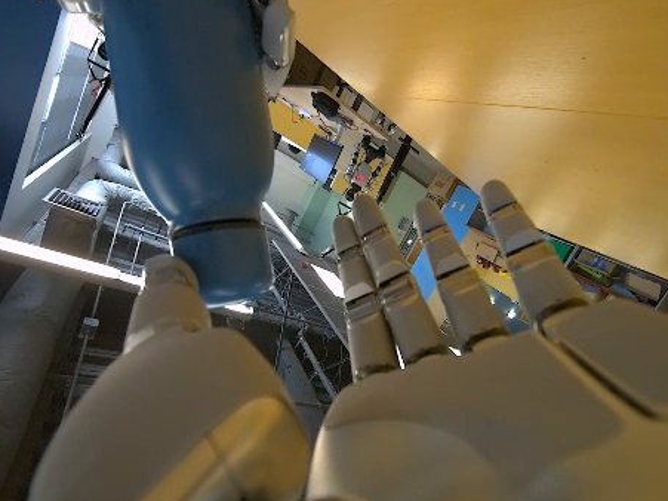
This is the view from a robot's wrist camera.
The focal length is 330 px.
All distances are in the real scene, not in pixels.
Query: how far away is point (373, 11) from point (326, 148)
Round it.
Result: Estimated: 429 cm.
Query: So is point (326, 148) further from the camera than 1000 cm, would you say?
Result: No
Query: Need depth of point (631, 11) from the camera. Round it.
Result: It's about 33 cm away.
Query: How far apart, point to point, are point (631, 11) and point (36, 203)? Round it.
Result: My estimate is 635 cm.
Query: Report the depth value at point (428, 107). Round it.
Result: It's 88 cm away.
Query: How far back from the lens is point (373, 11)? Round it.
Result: About 61 cm.
